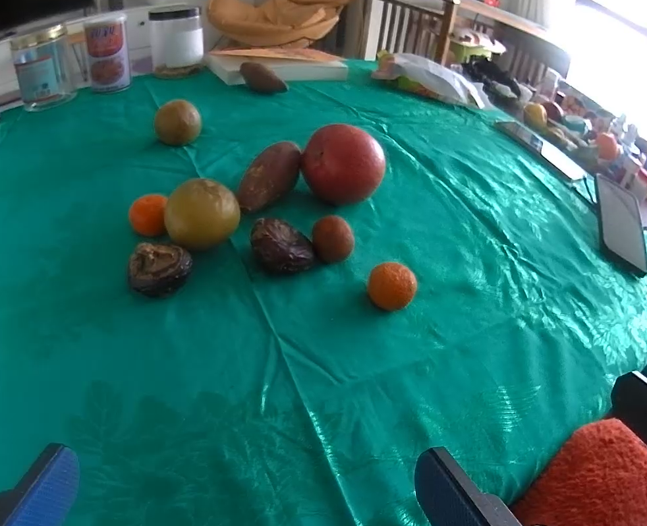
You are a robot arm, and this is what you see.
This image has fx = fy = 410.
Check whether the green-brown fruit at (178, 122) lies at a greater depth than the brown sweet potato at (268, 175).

yes

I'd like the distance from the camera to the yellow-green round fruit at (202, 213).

25 centimeters

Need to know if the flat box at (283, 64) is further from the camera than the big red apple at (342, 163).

yes

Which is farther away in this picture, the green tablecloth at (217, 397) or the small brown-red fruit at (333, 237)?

the small brown-red fruit

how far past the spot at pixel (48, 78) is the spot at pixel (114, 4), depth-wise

167 centimeters

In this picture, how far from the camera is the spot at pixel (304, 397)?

21 centimeters

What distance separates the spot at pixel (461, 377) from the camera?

23 centimeters

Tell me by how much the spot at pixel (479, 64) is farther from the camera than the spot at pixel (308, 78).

34 centimeters

